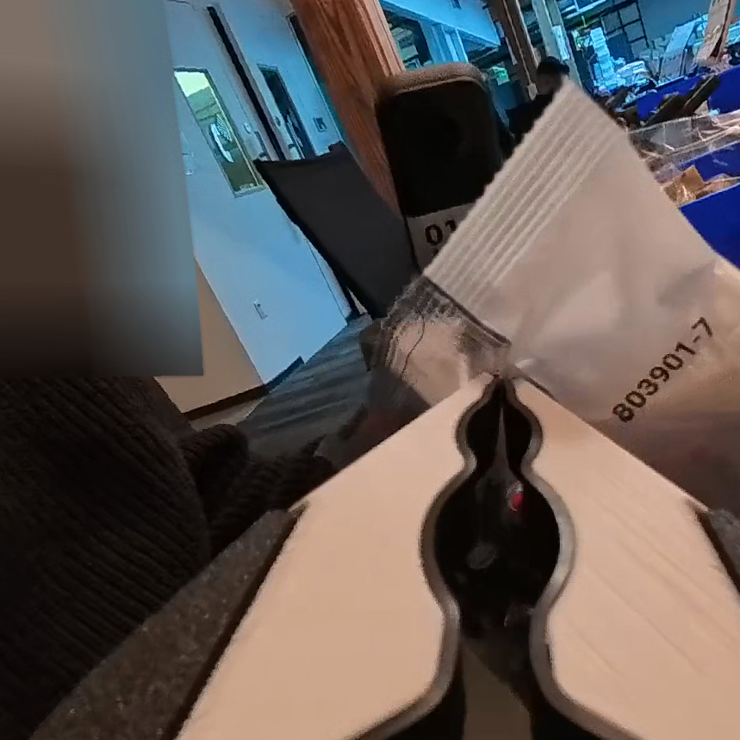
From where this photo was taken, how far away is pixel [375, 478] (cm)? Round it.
roughly 10 cm
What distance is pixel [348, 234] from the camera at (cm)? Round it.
roughly 139 cm
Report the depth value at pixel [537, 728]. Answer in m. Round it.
roughly 0.07 m
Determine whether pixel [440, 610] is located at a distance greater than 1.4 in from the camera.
yes
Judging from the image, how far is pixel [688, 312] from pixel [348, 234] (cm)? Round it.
roughly 129 cm
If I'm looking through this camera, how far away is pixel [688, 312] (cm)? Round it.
roughly 12 cm
